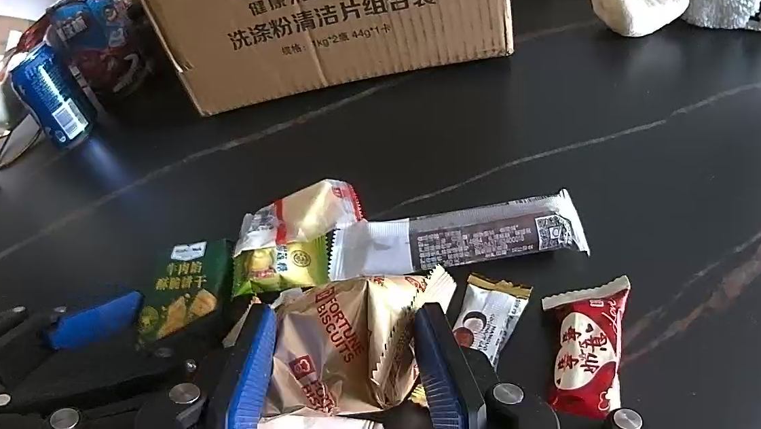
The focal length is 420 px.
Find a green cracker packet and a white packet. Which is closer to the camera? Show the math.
Green cracker packet: at (295, 265), depth ~ 18.2 cm
White packet: at (514, 228), depth ~ 15.5 cm
Depths: 15.5 < 18.2
Closer to the camera: white packet
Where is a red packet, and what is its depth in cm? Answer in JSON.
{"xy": [585, 366], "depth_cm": 10.8}
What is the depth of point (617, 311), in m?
0.12
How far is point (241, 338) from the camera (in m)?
0.10
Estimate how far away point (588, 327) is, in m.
0.12
